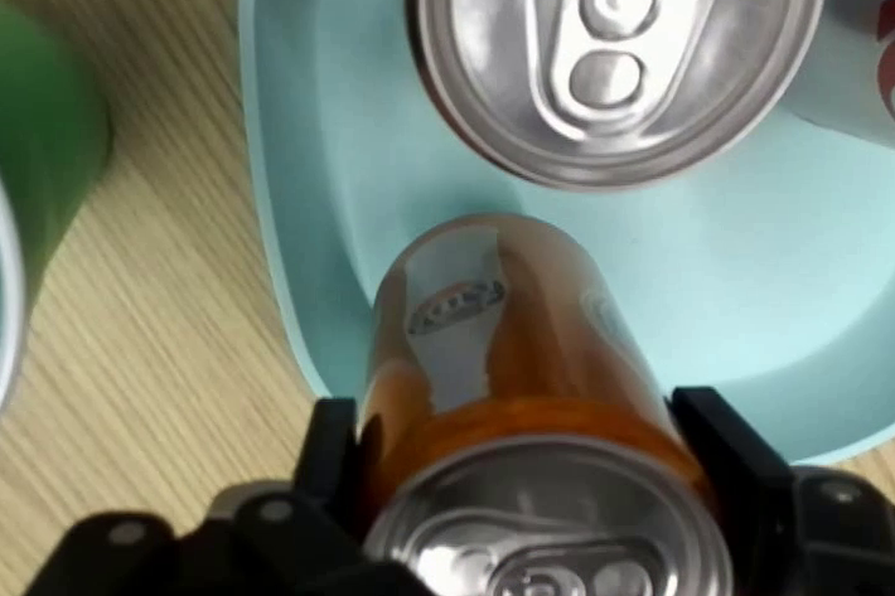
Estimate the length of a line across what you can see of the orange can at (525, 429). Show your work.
Real size ~ 4.8 cm
Endpoints: (361, 436), (672, 424)
Apparent size = sqrt((672 - 361)**2 + (436 - 424)**2) = 311 px
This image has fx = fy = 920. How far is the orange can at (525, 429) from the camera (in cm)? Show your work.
Distance = focal length * real size / apparent size = 920 * 4.8 / 311 = 14.2 cm
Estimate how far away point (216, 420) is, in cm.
27.5
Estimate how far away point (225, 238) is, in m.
0.25
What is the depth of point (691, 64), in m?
0.13
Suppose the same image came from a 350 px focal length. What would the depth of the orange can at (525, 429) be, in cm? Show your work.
Distance = focal length * real size / apparent size = 350 * 4.8 / 311 = 5.4 cm
